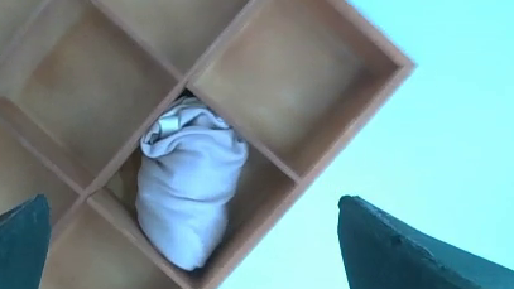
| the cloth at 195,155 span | 8.6 centimetres |
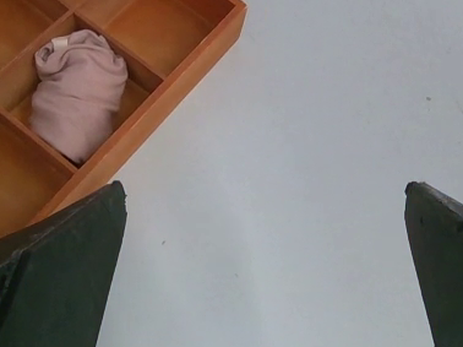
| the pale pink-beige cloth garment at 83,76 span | 9.3 centimetres |
